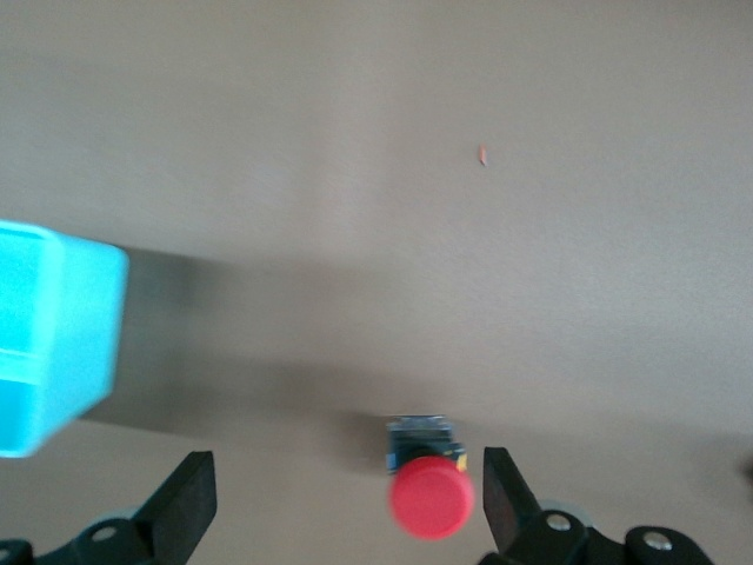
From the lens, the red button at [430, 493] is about 0.204m away.
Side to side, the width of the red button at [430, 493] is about 0.038m.
